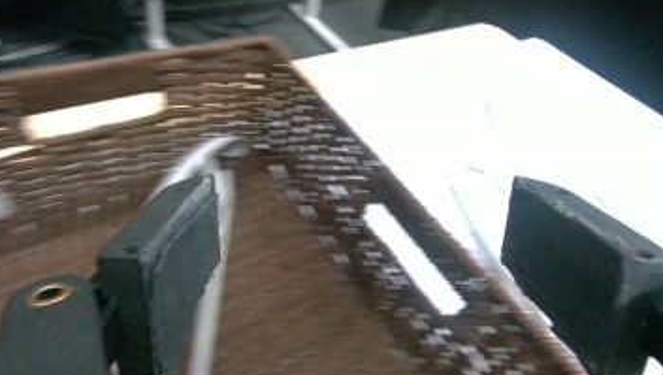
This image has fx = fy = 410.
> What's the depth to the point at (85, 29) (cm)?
131.2 centimeters, roughly.
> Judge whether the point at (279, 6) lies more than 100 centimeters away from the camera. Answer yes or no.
yes
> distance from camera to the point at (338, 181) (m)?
Maybe 0.285 meters.
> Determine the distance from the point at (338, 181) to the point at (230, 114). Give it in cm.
Close to 11.7 centimeters.
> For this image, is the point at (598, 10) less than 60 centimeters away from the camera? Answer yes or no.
no
